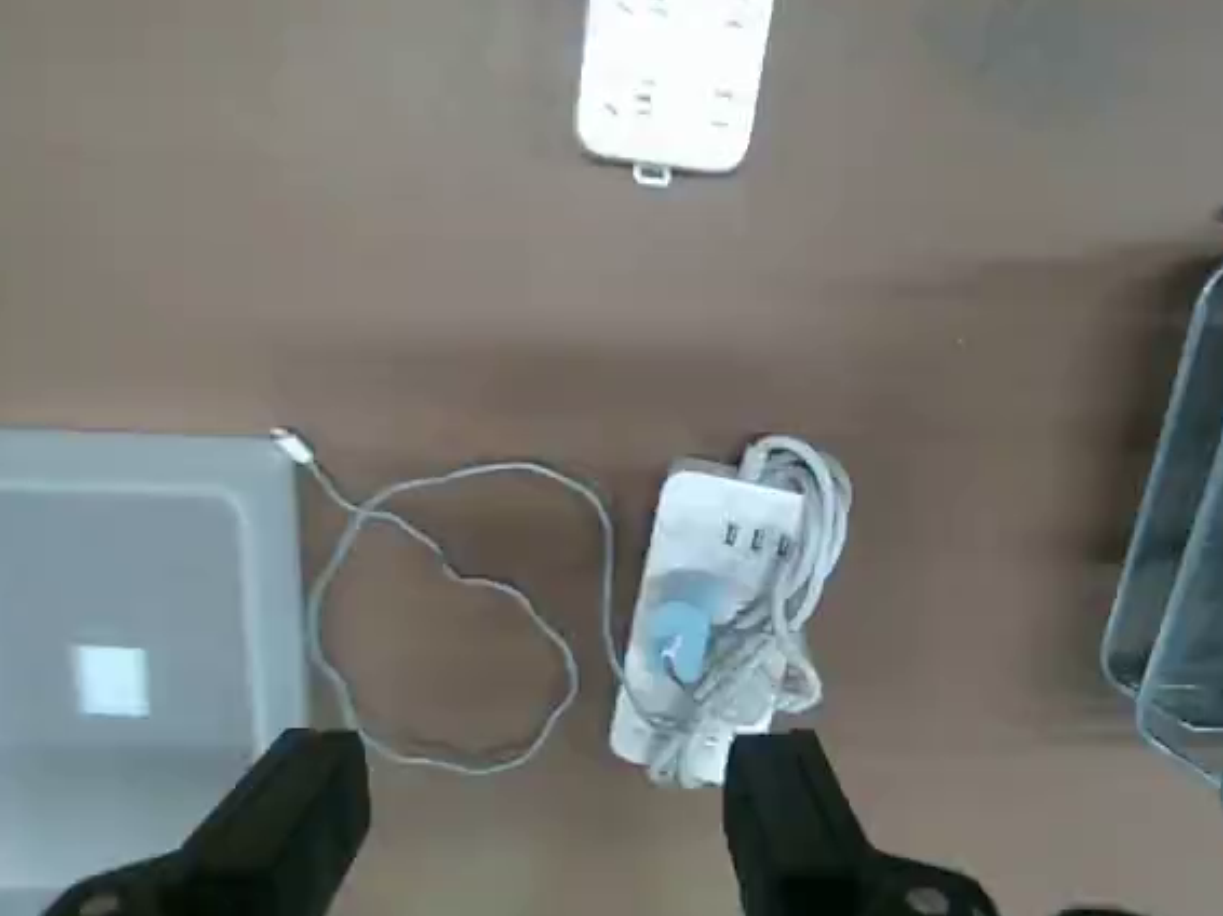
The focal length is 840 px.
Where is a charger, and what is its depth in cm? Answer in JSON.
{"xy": [668, 636], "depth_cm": 41.9}
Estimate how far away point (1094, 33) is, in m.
0.404
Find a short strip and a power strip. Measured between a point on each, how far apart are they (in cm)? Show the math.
Short strip: at (748, 547), depth ≈ 43.9 cm
Power strip: at (681, 55), depth ≈ 37.0 cm
Gap across the image ≈ 22.8 cm
Depth gap = 43.9 − 37.0 = 6.9 cm
Distance = √(gap across the image² + depth gap²) = √(22.8² + 6.9²) = 23.8 cm
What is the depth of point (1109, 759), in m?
0.561
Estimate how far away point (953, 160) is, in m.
0.419
